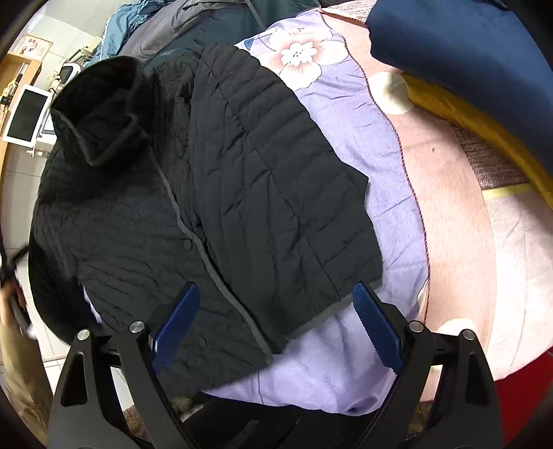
Need the farther of the jacket located at x=214, y=194 and the purple sheet located at x=391, y=213 from the camera. The jacket
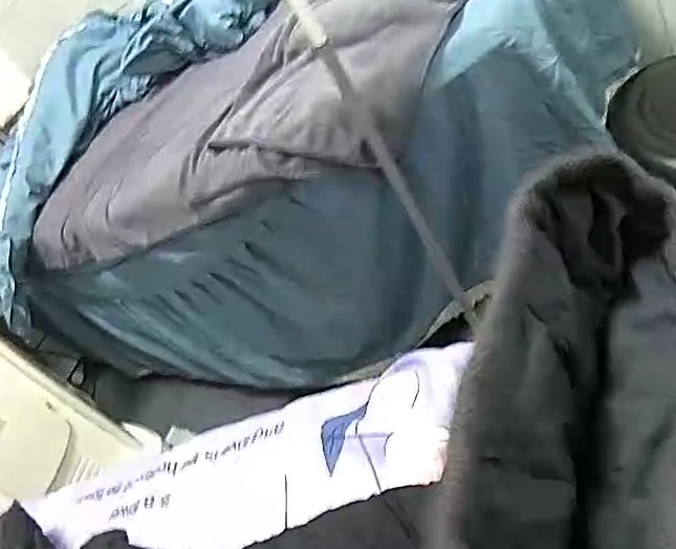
Need the farther of pixel x=376, y=204 and pixel x=311, y=316 from the camera. Pixel x=311, y=316
